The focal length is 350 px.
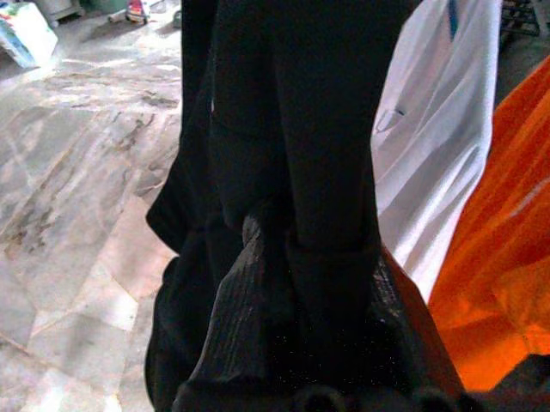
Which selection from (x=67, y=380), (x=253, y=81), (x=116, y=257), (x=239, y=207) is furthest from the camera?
(x=116, y=257)

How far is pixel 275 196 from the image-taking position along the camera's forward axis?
0.333 feet

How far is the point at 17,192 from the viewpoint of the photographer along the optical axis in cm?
110.5

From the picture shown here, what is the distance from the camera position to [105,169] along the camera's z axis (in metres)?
1.191

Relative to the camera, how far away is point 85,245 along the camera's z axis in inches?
38.59

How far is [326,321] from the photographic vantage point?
61 mm

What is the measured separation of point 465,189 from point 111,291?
0.889 meters

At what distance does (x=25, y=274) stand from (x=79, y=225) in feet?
0.599

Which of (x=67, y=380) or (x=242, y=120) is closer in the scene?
(x=242, y=120)

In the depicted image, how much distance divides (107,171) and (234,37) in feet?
4.087

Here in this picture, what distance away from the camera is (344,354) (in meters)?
0.062

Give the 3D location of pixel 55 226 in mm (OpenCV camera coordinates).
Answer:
(-648, 72, 1023)

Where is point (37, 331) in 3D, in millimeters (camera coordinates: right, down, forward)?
(-563, 308, 822)

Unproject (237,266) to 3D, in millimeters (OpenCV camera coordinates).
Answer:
(-7, 13, 68)

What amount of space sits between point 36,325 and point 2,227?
14.44 inches

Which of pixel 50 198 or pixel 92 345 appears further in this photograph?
pixel 50 198

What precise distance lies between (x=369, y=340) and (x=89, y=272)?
1019mm

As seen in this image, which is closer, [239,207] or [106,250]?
[239,207]

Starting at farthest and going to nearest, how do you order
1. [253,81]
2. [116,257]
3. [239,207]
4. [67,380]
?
[116,257] > [67,380] > [239,207] > [253,81]

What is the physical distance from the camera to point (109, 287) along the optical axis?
90.1 centimetres

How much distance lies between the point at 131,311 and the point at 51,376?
201 mm

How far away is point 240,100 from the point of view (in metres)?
0.087

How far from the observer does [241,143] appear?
9.5 cm
